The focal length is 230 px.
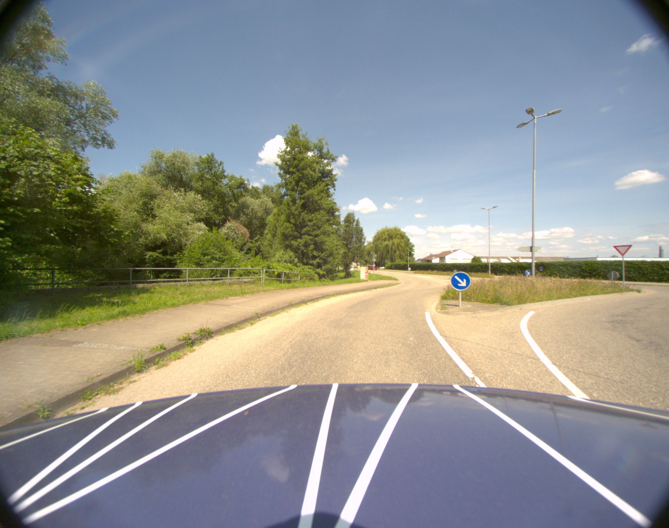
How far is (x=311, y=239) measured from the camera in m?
21.0

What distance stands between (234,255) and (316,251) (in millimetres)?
7502

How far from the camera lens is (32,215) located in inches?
228

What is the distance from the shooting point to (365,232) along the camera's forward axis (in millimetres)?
35362

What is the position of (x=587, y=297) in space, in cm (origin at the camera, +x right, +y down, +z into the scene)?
(1248, 153, 1168)

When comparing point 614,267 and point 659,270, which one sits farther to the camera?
point 614,267

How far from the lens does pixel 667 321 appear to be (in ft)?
24.5

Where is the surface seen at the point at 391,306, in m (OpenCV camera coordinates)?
(2.24, 1.62, 9.51)

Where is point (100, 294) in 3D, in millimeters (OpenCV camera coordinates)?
(-9356, 1084, 9333)

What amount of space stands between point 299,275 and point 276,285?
123 inches

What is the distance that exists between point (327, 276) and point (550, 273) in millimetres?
34140

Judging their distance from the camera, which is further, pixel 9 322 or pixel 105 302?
pixel 105 302

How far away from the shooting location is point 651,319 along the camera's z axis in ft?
25.9

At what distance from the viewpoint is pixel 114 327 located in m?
5.55

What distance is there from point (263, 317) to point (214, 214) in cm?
3133

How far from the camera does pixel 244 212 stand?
124ft

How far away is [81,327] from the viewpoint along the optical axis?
205 inches

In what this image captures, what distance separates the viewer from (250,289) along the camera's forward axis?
42.7ft

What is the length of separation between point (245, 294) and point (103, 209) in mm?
5803

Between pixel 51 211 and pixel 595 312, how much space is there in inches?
703

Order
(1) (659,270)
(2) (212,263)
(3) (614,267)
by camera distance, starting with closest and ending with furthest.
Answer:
1. (2) (212,263)
2. (1) (659,270)
3. (3) (614,267)

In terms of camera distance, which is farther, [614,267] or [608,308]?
[614,267]

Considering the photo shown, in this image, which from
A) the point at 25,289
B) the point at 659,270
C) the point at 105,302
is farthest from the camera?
the point at 659,270
